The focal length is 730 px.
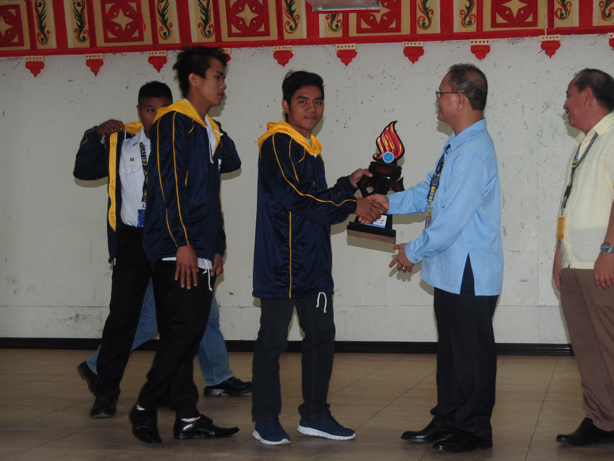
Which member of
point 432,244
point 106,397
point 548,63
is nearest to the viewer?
point 432,244

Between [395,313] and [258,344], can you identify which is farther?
[395,313]

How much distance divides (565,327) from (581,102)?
3.11 metres

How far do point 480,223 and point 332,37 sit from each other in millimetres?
3397

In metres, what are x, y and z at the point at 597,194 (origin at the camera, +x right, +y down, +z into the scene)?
(1.28, -0.16, 3.13)

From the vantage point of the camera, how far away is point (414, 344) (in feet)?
20.1

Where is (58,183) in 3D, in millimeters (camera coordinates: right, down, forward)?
(-2243, -429, 6756)

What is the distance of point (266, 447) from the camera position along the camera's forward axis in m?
3.34

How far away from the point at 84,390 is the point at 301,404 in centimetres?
182

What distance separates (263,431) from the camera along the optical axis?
3.36 metres

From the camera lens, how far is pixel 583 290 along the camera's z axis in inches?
125

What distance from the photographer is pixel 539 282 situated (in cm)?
590

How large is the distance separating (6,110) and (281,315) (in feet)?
15.1

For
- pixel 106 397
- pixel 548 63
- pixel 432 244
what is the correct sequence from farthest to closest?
pixel 548 63, pixel 106 397, pixel 432 244

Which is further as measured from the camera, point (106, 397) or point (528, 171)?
point (528, 171)

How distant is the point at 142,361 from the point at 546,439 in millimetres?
3534

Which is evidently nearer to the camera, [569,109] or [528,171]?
[569,109]

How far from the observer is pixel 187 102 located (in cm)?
342

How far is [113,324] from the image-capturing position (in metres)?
4.20

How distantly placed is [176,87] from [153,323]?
8.72ft

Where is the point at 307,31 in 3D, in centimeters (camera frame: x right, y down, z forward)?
(1, -169, 617)

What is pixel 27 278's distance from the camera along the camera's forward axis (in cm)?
685

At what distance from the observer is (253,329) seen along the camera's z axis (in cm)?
643
